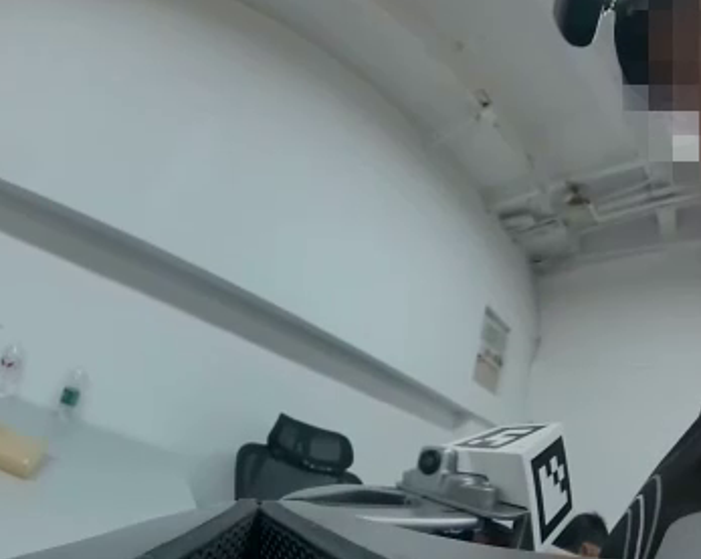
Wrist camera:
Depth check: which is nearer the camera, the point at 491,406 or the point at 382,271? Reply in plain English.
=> The point at 382,271 is nearer.
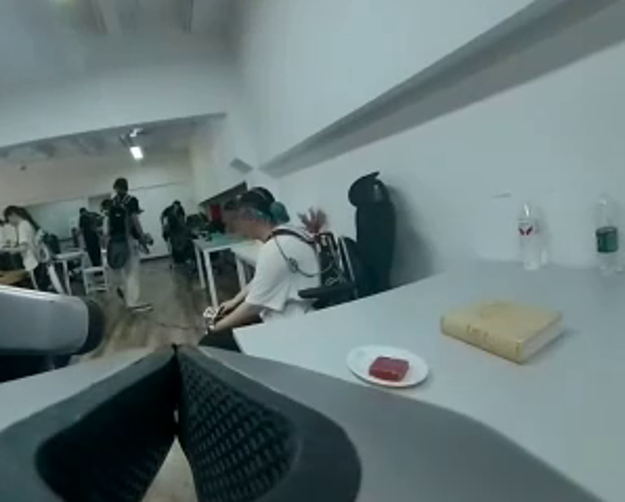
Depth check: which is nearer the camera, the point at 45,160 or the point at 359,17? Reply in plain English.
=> The point at 359,17 is nearer.
